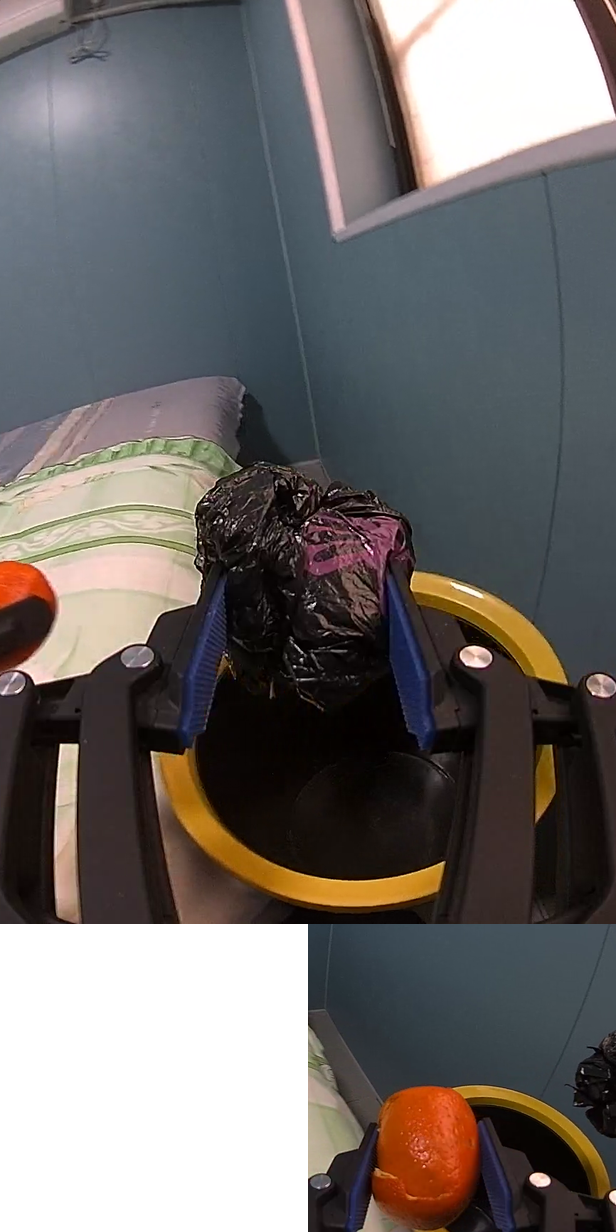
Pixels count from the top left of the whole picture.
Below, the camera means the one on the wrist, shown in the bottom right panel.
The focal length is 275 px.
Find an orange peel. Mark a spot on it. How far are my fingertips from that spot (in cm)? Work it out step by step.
Where the fingertips would meet: pixel (427, 1133), depth ~ 13.1 cm
Orange peel: pixel (425, 1161), depth ~ 8.9 cm
Forward = object depth - fingertip depth = 8.9 - 13.1 = -4.2 cm
Right of the fingertips ~ 0.0 cm
Down from the fingertips ~ -0.1 cm
Straight-line distance = sqrt(forward**2 + right**2 + down**2) = sqrt((-4.2)**2 + 0.0**2 + (-0.1)**2) = 4.2 cm
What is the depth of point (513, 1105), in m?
0.378
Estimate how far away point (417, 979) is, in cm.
76.4
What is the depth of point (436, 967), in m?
0.685
